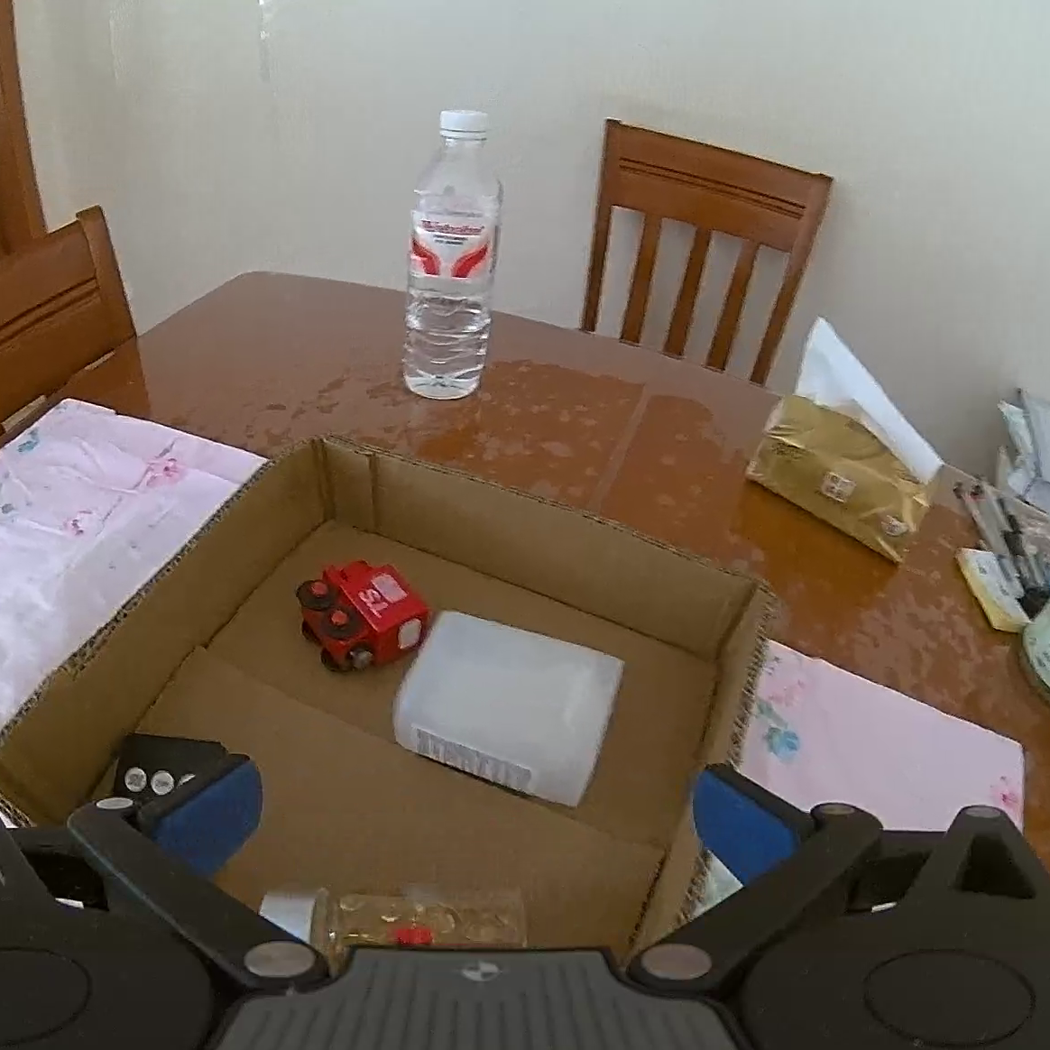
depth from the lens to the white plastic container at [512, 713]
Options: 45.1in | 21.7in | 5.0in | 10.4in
10.4in
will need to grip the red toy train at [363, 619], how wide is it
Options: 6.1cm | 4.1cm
6.1cm
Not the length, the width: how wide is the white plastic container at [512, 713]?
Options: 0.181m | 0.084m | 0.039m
0.084m
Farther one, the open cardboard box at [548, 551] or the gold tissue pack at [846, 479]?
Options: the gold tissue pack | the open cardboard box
the gold tissue pack
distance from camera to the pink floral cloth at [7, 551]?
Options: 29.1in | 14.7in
14.7in
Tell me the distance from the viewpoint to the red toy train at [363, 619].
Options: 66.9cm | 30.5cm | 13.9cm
30.5cm
